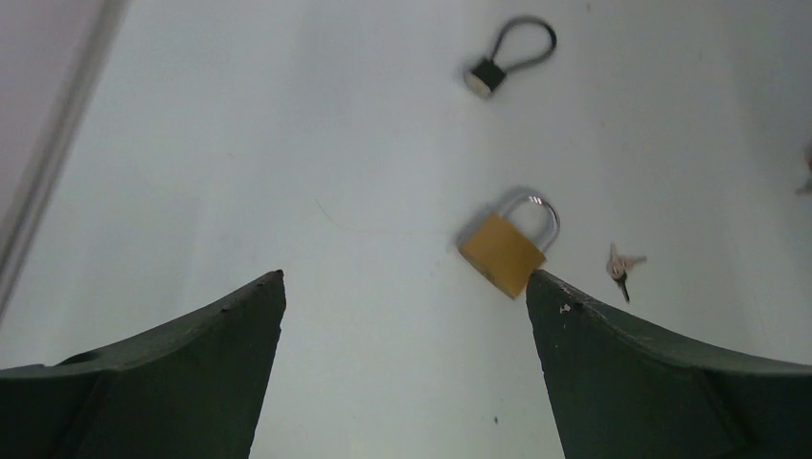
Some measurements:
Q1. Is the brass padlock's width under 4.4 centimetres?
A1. no

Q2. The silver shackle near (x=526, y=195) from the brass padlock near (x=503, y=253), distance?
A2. 7.6 centimetres

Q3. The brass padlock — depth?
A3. 36.9 centimetres

